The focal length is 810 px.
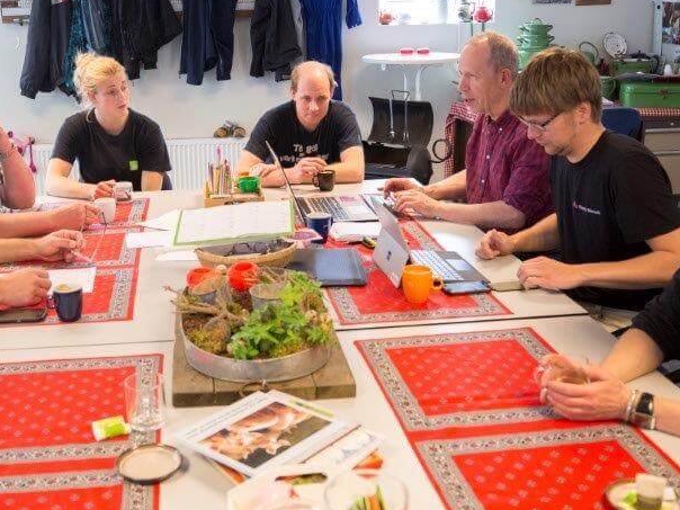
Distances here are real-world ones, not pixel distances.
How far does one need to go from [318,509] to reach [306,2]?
5223 mm

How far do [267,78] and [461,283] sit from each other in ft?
13.8

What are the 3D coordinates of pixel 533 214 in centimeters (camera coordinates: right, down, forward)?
(67, -14, 287)

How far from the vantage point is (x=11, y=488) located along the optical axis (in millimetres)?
1309

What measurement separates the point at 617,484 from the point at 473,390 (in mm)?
391

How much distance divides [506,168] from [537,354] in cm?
132

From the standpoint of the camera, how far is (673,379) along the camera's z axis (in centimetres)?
191

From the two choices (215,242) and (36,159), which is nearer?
(215,242)

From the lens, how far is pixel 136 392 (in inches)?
59.1

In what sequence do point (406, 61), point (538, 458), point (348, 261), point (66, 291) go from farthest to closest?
point (406, 61), point (348, 261), point (66, 291), point (538, 458)

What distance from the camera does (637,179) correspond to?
7.23 feet

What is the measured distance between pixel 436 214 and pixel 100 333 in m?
1.40

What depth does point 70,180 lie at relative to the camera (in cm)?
349

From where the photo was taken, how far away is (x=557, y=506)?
1275 mm

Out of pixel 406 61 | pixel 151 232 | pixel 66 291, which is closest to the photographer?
pixel 66 291

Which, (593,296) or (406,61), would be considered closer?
(593,296)

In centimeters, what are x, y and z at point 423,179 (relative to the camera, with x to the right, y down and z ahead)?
(46, -42, 451)

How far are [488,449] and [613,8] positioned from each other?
5.79 metres

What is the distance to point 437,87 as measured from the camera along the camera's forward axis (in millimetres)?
6321

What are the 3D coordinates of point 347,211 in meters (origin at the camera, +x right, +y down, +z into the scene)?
(0.03, -0.17, 3.05)

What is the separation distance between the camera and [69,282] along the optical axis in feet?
7.44

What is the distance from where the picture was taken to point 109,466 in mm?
1373
